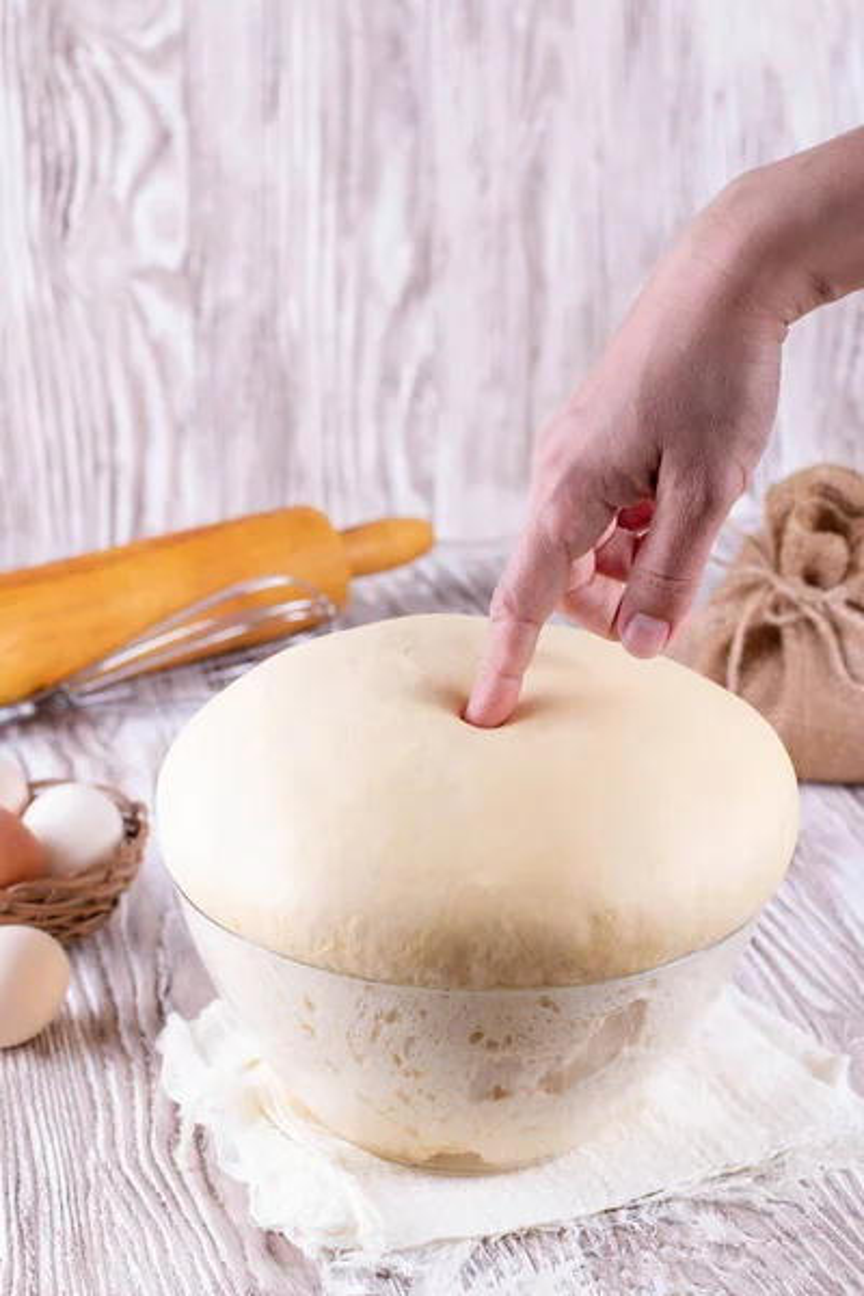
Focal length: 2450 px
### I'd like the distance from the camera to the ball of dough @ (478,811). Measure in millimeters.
883 mm

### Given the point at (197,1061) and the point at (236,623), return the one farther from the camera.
the point at (236,623)

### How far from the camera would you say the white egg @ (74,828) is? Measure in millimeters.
1140 mm

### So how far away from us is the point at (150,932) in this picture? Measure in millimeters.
1169 mm

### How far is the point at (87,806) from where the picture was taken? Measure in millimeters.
1150 mm

